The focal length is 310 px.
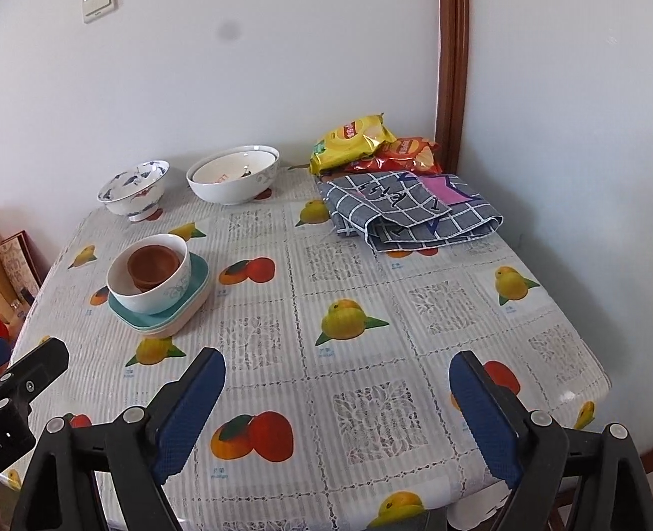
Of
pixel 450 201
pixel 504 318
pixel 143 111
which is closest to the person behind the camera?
pixel 504 318

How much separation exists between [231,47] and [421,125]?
50.9cm

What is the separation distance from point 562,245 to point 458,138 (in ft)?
1.31

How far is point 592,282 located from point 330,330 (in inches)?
17.83

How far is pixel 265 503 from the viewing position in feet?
0.69

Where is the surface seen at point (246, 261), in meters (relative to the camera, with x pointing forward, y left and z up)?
(0.452, 0.120, 0.006)

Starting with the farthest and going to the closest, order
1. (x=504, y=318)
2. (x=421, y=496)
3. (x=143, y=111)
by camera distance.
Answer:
(x=143, y=111) → (x=504, y=318) → (x=421, y=496)

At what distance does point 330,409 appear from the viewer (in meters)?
0.28

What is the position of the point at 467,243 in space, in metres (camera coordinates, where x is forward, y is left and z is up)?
(0.453, -0.223, 0.036)

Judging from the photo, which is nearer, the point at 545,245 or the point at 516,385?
the point at 516,385

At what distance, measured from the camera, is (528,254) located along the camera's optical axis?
547 mm

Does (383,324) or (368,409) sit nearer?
(368,409)

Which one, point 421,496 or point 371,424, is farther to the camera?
point 371,424

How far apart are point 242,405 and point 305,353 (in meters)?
0.09

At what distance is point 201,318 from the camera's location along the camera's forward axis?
374 mm

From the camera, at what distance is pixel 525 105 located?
0.45m

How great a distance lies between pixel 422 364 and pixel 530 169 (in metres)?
0.46

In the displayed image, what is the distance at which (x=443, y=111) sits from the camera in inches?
26.71

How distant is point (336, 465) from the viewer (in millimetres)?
237

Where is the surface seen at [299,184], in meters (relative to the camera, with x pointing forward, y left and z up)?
(0.629, 0.056, 0.169)

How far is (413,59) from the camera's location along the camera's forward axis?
608 millimetres

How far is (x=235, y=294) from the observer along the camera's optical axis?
405mm

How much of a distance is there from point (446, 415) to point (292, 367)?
0.17 meters
